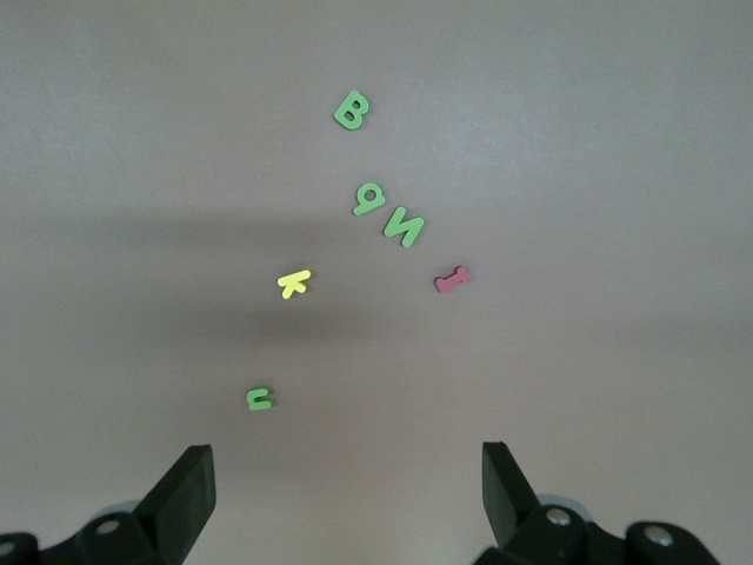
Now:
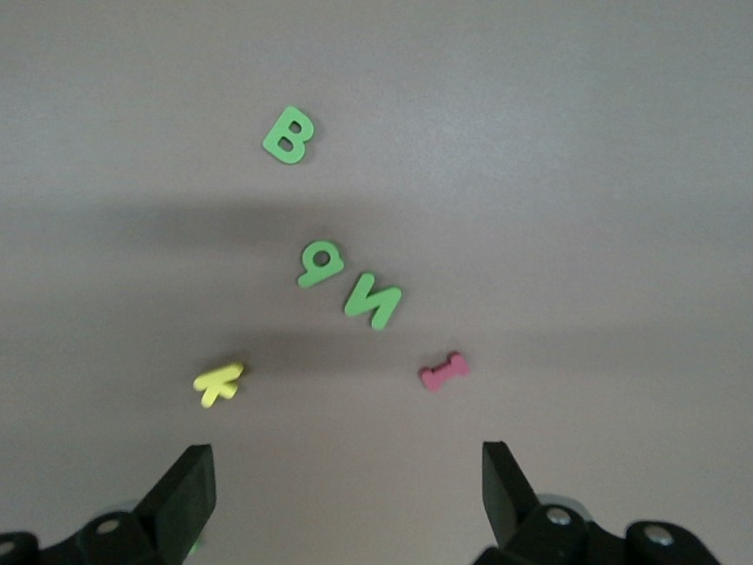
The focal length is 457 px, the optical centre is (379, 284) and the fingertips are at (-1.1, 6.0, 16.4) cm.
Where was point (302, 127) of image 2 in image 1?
[361, 104]
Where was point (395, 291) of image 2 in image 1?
[420, 220]
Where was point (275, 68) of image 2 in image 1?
[344, 64]
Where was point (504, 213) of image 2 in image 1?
[496, 168]
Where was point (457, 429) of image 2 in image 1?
[459, 324]
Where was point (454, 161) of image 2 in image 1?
[463, 131]
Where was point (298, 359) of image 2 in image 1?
[349, 270]
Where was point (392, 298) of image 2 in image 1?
[417, 225]
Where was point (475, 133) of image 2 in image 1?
[478, 112]
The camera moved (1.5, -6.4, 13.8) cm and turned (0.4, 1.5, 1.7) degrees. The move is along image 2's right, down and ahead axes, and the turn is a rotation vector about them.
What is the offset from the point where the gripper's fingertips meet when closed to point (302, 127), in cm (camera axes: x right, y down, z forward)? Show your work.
Same point in image 1: (361, 104)
Lens distortion: small
Corrected for the turn = (361, 104) rotated by (-0.4, -1.5, -1.7) degrees = (344, 108)
Shift in x = 344 − 302 = 42 px
Pixels from centre = 344 − 379 = -35 px
Depth = (focal length × move right − pixels from centre × move ahead) ÷ shift = (457 × 1.5 − (-35) × 13.8) ÷ 42 = (685.5 − (-483)) ÷ 42 = 1168.5 ÷ 42 = 27.8 cm
Right of the camera = (x − centre x) × depth ÷ focal length = (302 − 379) × 27.8 ÷ 457 = -4.7 cm
Down from the camera = (y − centre y) × depth ÷ focal length = (127 − 284) × 27.8 ÷ 457 = -9.6 cm
Offset = (right, down, depth) − fingertips = (-4.7, -9.6, 27.8) − (-1.1, 6.0, 16.4) = (-3.6, -15.6, 11.4) cm
Between the fingers? no
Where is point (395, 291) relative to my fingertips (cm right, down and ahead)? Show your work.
Same point in image 1: (420, 220)
Lens distortion: small
Corrected for the turn = (420, 220) rotated by (-0.4, -1.5, -1.7) degrees = (406, 222)
Shift in y = 222 − 291 = -69 px
Pixels from centre = 222 − 284 = -62 px
Depth = (focal length × move down − pixels from centre × move ahead) ÷ shift = (457 × (-6.4) − (-62) × 13.8) ÷ (-69) = (-2924.8 − (-855.6)) ÷ (-69) = -2069.2 ÷ (-69) = 30.0 cm
Right of the camera = (x − centre x) × depth ÷ focal length = (395 − 379) × 30.0 ÷ 457 = 1.1 cm
Down from the camera = (y − centre y) × depth ÷ focal length = (291 − 284) × 30.0 ÷ 457 = 0.5 cm
Offset = (right, down, depth) − fingertips = (1.1, 0.5, 30.0) − (-1.1, 6.0, 16.4) = (2.2, -5.5, 13.6) cm
Between the fingers? no
